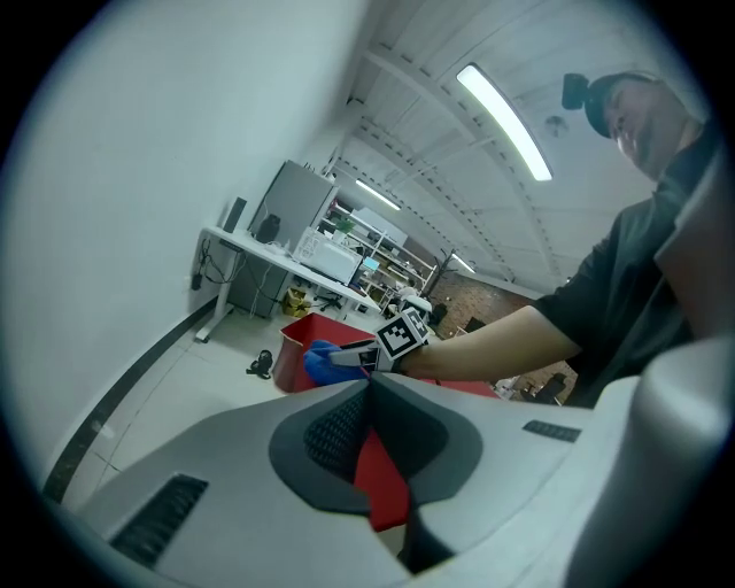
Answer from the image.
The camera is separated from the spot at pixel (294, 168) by 132cm.
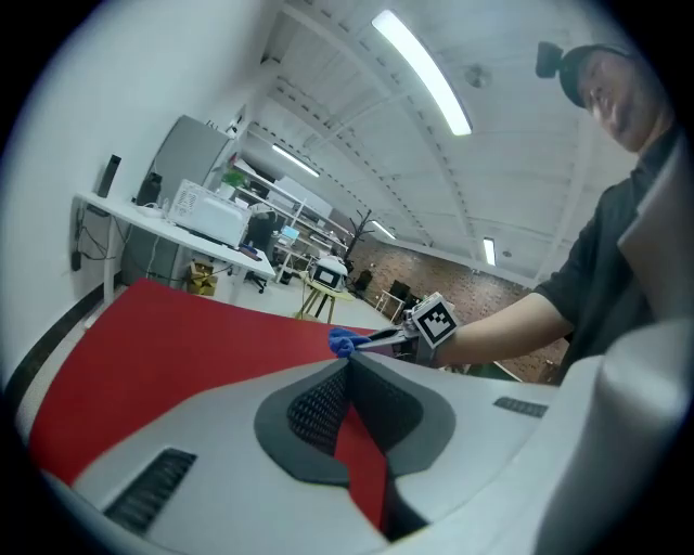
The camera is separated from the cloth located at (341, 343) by 29cm.
